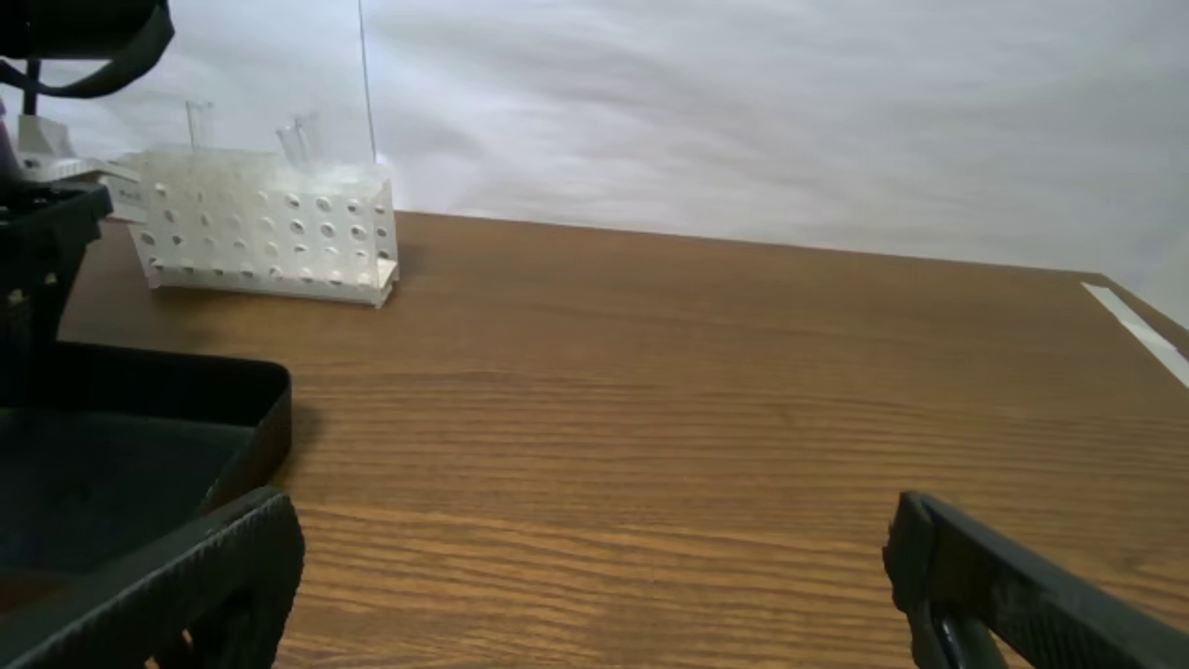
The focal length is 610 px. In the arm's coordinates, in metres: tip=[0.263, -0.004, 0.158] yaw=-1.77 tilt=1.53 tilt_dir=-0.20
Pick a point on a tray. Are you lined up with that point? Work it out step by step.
Tray: at (130, 467)
Spot straight below the gripper: below the image
Error right in the image ≈ -0.228 m
Error up in the image ≈ 0.160 m
Image right, in the arm's axes = (cos(yaw), sin(yaw)) = (cos(-1.77), sin(-1.77)) = (-0.198, -0.980)
Image up, in the arm's axes = (-sin(yaw), cos(yaw)) = (0.980, -0.198)
Move = error right × image right + error up × image up = -0.228 × (-0.198, -0.980) + 0.160 × (0.980, -0.198) = (0.202, 0.192) m
Target = tip + move = (0.263, -0.004) + (0.202, 0.192) = (0.465, 0.188) m
Length of the move = √(0.202² + 0.192²) = 0.279 m
Lined up (within 0.02 m)? 0.279 ≥ 0.02, so no
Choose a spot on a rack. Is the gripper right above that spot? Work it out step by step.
Rack: at (270, 229)
Spot straight below the gripper: below the image
Error right in the image ≈ -0.230 m
Error up in the image ≈ 0.339 m
Image right, in the arm's axes = (cos(yaw), sin(yaw)) = (cos(-1.77), sin(-1.77)) = (-0.198, -0.980)
Image up, in the arm's axes = (-sin(yaw), cos(yaw)) = (0.980, -0.198)
Move = error right × image right + error up × image up = -0.230 × (-0.198, -0.980) + 0.339 × (0.980, -0.198) = (0.378, 0.158) m
Target = tip + move = (0.263, -0.004) + (0.378, 0.158) = (0.641, 0.154) m
Length of the move = √(0.378² + 0.158²) = 0.410 m
Lined up (within 0.02 m)? 0.410 ≥ 0.02, so no
